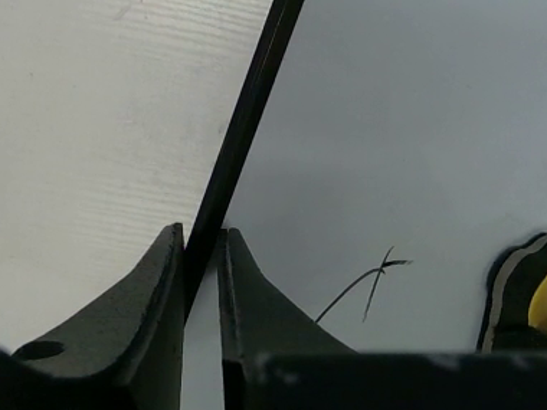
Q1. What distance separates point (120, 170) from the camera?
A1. 293 millimeters

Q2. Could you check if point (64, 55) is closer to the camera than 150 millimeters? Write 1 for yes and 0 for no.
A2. 0

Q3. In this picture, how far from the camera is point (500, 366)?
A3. 35 millimeters

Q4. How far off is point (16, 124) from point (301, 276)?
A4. 195 millimeters

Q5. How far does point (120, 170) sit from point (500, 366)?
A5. 277 millimeters

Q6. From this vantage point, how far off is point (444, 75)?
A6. 172 millimeters

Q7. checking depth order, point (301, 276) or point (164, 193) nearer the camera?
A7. point (301, 276)

